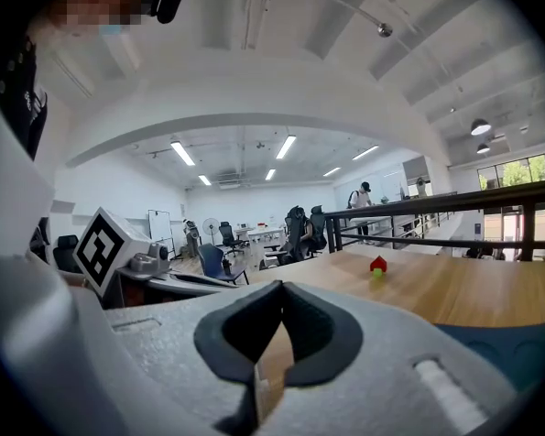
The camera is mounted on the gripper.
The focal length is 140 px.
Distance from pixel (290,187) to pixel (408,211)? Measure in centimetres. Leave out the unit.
519.8

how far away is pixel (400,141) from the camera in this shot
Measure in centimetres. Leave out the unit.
187.5

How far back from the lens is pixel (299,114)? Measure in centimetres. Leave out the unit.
135.9

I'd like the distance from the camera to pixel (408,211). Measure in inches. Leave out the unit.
23.8

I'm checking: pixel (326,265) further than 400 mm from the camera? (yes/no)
Yes

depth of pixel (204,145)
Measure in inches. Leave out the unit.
137.7

